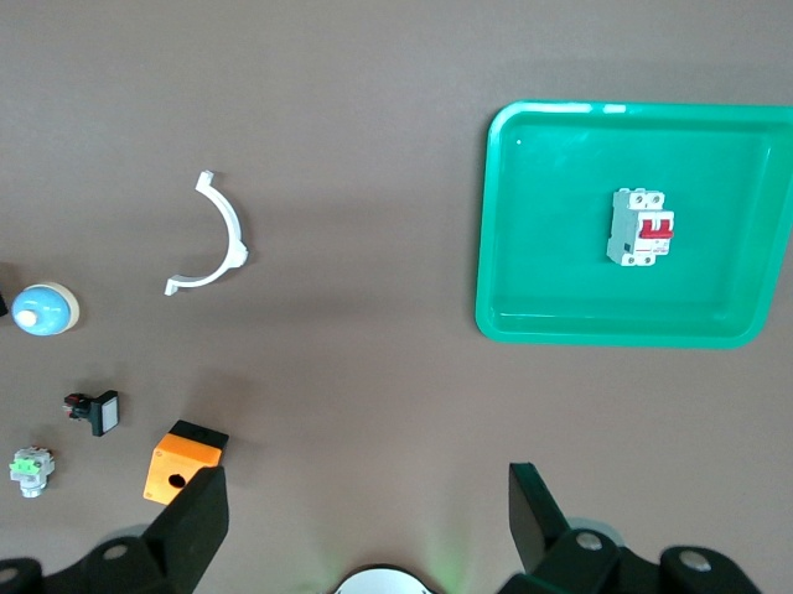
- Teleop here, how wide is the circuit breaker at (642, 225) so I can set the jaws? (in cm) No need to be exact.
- 6 centimeters
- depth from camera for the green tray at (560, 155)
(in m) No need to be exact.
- 0.52 meters
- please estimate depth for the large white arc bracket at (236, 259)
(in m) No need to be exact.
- 0.54 meters
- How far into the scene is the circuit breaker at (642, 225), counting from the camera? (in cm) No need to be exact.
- 47 centimeters
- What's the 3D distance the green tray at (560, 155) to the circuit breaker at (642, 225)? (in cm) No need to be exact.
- 12 centimeters
